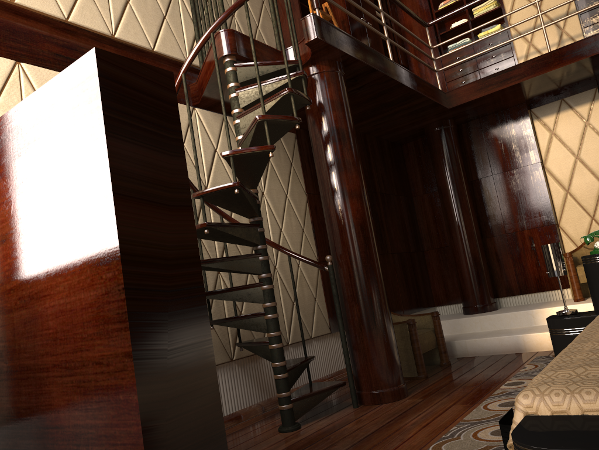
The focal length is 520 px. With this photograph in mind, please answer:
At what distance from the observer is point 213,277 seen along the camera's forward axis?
3434 millimetres

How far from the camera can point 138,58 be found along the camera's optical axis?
3472 mm

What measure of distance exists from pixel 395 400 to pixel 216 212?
1618 millimetres

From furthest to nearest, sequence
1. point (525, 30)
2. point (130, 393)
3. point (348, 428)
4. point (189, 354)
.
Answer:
point (525, 30)
point (348, 428)
point (189, 354)
point (130, 393)

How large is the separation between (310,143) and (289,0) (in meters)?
1.74

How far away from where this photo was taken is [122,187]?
1551mm

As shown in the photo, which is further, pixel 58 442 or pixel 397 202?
pixel 397 202

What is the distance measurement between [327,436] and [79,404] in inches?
54.9

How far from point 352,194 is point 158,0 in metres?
1.92

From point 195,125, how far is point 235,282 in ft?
3.72

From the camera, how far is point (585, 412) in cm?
118

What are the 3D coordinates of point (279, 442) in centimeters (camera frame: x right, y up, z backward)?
(-10, -111, -266)

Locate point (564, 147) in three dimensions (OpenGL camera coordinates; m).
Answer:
(2.53, 0.74, -4.95)

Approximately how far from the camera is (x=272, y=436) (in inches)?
111

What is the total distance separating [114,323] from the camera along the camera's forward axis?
1505mm

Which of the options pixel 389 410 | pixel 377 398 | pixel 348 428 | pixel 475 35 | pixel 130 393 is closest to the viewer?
pixel 130 393

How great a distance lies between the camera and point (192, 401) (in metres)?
1.58

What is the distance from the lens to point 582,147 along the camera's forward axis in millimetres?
4860

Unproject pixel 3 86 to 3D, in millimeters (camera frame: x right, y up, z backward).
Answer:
(-1485, 694, -2600)

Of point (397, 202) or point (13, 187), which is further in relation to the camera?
point (397, 202)

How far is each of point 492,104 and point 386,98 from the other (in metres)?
1.32

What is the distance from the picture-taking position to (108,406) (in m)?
1.52

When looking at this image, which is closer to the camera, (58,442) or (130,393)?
(130,393)
